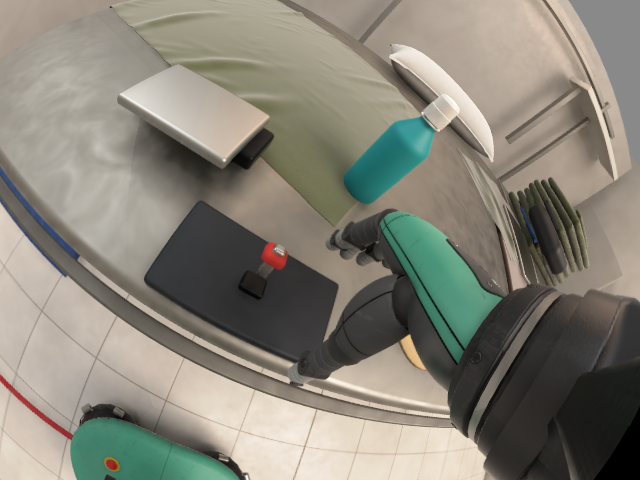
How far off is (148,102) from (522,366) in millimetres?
300

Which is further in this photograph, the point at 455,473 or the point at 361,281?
the point at 455,473

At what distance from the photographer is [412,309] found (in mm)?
84

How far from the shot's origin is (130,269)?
162mm

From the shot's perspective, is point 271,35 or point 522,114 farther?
point 522,114

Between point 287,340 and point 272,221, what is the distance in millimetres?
126

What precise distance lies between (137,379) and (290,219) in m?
0.868

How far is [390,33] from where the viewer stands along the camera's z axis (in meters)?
1.343

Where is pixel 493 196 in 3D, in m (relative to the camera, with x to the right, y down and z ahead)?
(0.755, -0.189, 0.880)

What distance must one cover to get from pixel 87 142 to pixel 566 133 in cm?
268.5

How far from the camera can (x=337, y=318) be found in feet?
0.826

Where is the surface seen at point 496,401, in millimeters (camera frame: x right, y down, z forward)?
(44, 40, 41)

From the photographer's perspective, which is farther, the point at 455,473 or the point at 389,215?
the point at 455,473

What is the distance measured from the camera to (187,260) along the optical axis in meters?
0.174

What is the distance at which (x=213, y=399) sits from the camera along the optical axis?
2.382 ft

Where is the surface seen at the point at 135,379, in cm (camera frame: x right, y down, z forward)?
(-65.3, 49.4, 60.2)

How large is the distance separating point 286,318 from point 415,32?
81.40 inches

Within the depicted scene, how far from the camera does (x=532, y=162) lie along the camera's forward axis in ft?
5.036

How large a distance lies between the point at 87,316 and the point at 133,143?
84.2 centimetres

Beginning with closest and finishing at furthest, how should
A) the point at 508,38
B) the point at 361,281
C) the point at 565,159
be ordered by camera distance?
the point at 361,281
the point at 508,38
the point at 565,159

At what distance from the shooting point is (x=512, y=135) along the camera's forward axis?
1.420 m

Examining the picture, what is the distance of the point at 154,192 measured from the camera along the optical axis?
0.651ft

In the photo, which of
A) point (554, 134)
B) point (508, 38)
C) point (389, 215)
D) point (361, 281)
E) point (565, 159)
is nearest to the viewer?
point (389, 215)
